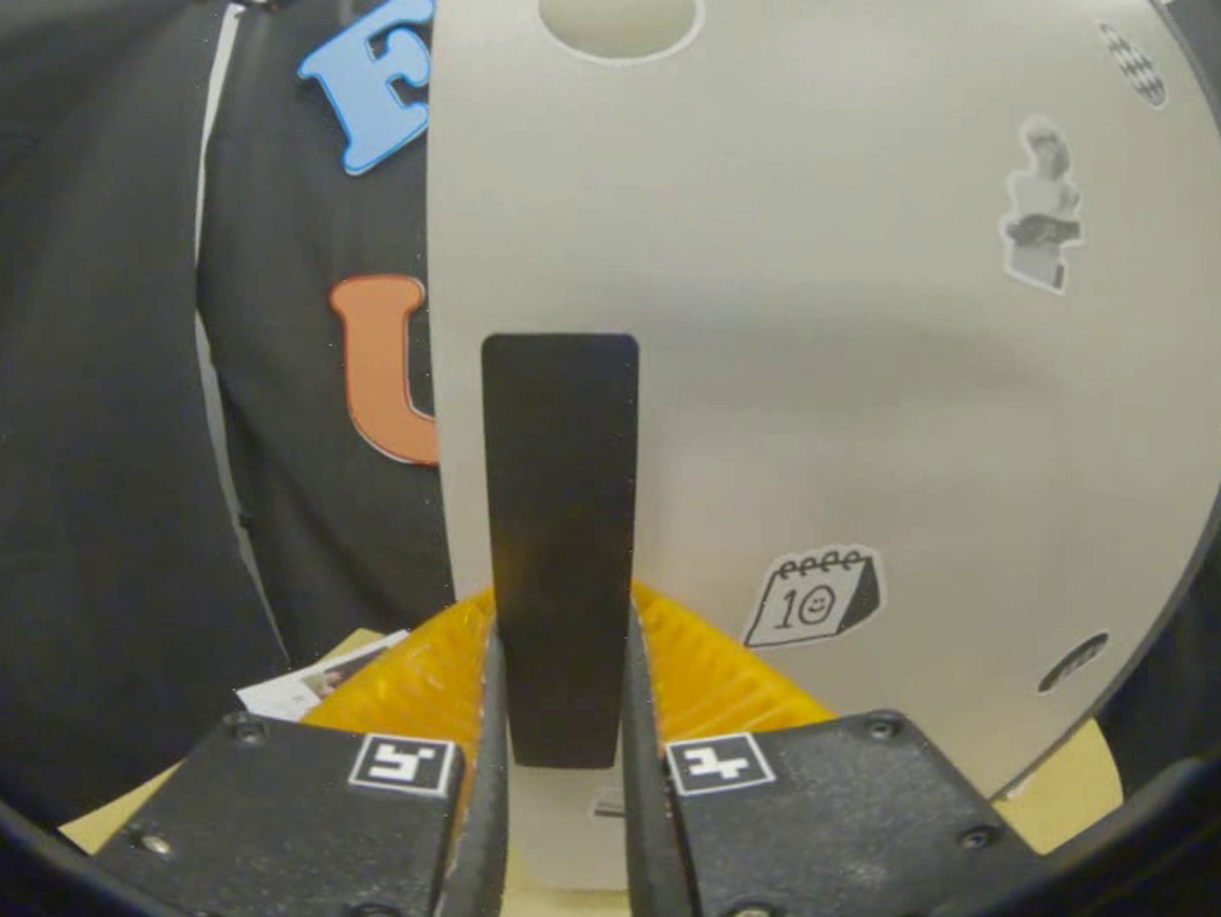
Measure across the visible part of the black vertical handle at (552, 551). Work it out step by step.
Actual span ~ 3.1 cm
Edge pixels: (492, 551), (632, 551)
Apparent span = 632 - 492 = 140 px
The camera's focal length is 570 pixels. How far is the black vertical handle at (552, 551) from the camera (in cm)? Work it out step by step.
Depth = focal length * actual span / apparent span = 570 * 3.1 / 140 = 12.6 cm
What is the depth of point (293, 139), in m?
0.82
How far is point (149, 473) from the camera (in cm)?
73.8
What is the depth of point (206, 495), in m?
0.81
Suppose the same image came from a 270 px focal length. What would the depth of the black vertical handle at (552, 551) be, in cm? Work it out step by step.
Depth = focal length * actual span / apparent span = 270 * 3.1 / 140 = 6.0 cm
